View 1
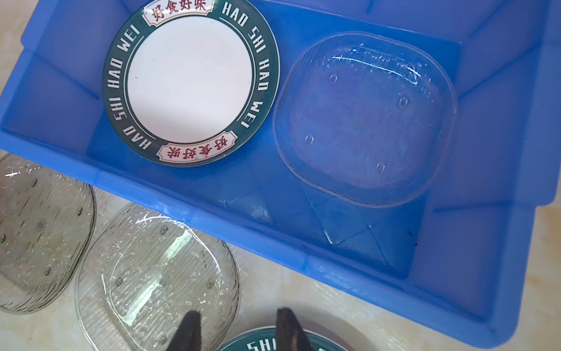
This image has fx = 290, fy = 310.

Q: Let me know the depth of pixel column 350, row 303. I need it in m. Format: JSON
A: {"estimate_m": 0.264}
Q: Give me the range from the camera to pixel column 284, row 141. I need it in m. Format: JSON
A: {"estimate_m": 0.276}
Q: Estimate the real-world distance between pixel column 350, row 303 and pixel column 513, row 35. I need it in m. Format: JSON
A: {"estimate_m": 0.225}
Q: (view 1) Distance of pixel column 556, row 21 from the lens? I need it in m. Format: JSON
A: {"estimate_m": 0.198}
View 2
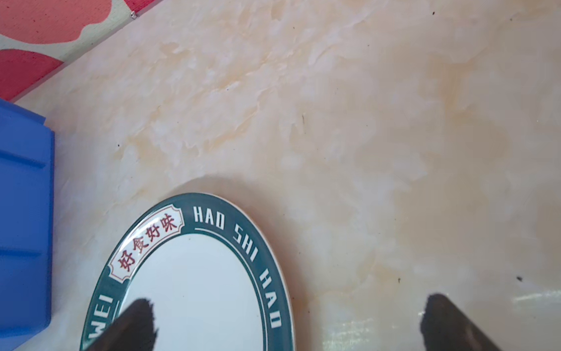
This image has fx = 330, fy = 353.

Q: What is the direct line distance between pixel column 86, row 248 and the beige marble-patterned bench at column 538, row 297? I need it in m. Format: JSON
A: {"estimate_m": 0.345}
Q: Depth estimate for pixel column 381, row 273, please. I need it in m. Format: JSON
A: {"estimate_m": 0.196}
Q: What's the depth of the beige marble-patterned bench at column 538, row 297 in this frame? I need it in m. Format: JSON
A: {"estimate_m": 0.160}
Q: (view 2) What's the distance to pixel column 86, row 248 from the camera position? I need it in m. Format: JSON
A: {"estimate_m": 0.328}
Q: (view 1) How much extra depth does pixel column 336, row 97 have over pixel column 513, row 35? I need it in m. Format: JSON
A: {"estimate_m": 0.054}
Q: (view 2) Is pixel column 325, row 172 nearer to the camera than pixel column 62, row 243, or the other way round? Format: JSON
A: {"estimate": "pixel column 325, row 172"}
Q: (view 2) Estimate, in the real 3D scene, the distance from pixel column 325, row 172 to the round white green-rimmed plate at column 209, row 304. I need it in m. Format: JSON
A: {"estimate_m": 0.120}
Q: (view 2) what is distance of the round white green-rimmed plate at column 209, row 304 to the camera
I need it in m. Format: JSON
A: {"estimate_m": 0.249}
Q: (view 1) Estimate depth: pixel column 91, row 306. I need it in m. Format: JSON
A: {"estimate_m": 0.260}
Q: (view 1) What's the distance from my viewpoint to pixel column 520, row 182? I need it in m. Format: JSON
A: {"estimate_m": 0.181}
